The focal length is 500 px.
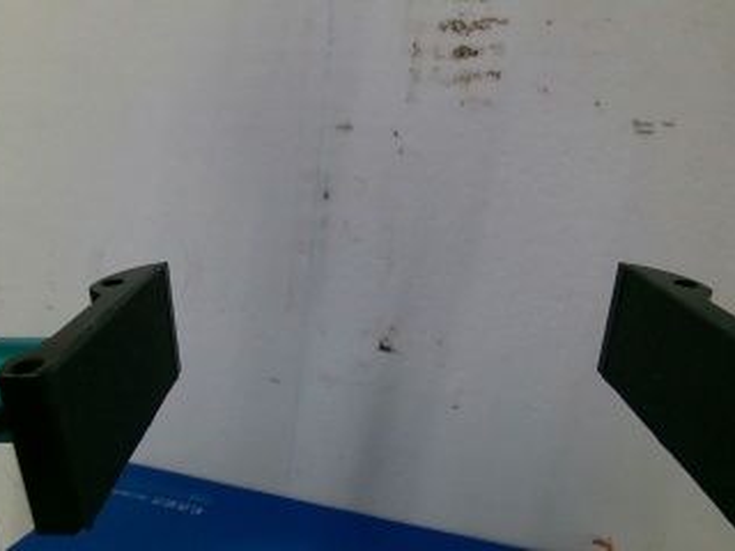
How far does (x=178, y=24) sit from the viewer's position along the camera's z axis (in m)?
0.231

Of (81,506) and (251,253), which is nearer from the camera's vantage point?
(81,506)

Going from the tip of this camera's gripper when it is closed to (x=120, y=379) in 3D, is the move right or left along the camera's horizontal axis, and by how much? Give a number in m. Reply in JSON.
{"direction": "left", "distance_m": 0.045}

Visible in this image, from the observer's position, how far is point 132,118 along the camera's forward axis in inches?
9.42

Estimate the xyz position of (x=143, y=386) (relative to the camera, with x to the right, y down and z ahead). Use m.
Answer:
(-0.040, 0.020, 0.087)

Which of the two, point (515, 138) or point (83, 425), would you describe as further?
point (515, 138)

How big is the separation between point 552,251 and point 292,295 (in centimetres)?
11.9

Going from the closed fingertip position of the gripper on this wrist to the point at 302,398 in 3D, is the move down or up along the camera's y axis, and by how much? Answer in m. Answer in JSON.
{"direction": "down", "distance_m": 0.053}

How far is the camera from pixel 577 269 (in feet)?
0.723

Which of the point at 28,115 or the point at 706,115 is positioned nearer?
the point at 706,115

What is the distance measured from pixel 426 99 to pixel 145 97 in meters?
0.135

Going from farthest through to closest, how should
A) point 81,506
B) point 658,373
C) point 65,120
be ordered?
point 65,120
point 658,373
point 81,506

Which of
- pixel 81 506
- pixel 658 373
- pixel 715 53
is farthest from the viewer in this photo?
pixel 715 53

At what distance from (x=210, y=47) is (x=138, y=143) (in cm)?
5.8

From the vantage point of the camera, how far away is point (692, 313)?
82 millimetres

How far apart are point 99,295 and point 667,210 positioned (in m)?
0.217

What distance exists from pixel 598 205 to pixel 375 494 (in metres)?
0.169

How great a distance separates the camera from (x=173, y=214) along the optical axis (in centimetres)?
24.2

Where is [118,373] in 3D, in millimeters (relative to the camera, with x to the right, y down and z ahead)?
(-40, 16, 78)

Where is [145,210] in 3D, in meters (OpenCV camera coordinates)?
(-0.111, -0.033, 0.243)

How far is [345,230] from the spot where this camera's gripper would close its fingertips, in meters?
0.122

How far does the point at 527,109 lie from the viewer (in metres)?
0.216

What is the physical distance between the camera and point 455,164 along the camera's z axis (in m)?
0.222

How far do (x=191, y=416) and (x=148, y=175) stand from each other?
0.124 m

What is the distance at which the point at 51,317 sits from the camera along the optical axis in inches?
10.14

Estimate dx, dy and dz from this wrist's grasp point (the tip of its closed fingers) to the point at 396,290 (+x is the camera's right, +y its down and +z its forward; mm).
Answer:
(9, -1, 117)

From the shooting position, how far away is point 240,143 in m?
0.233
